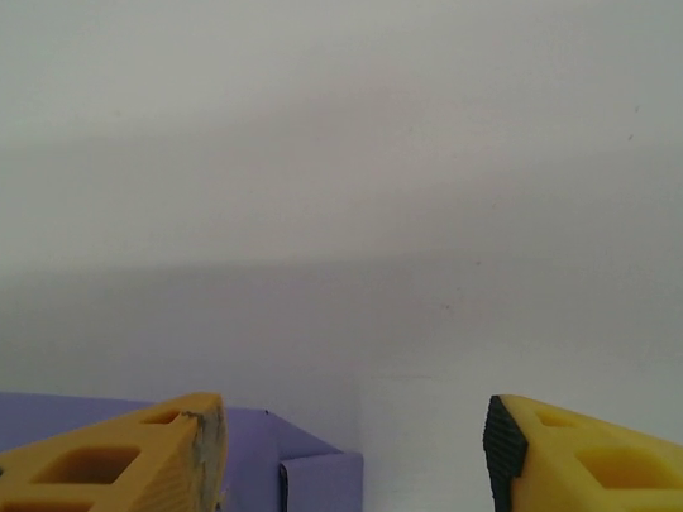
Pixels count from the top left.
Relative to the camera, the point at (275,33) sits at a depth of 312 mm.
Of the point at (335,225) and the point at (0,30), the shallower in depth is the point at (335,225).
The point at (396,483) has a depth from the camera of 218 mm.
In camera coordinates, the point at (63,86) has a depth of 342 mm.
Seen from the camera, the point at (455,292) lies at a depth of 236 mm.
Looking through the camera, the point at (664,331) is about 210 mm away.
